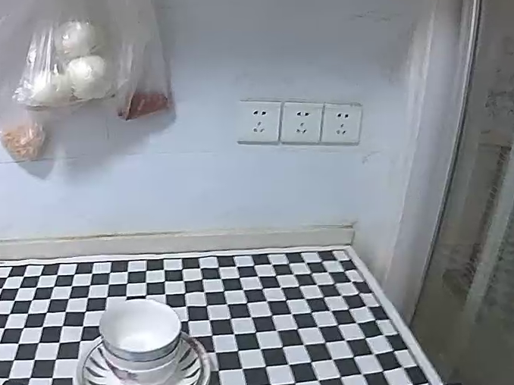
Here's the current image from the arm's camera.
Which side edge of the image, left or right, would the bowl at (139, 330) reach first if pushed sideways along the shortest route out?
left
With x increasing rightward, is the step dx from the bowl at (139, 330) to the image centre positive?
yes
